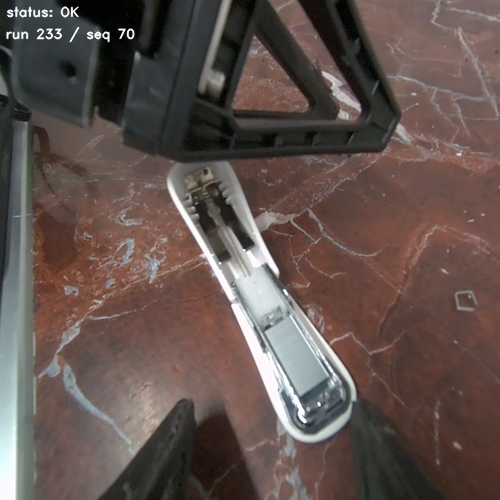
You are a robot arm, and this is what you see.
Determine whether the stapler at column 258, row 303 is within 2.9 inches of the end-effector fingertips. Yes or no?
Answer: Yes.
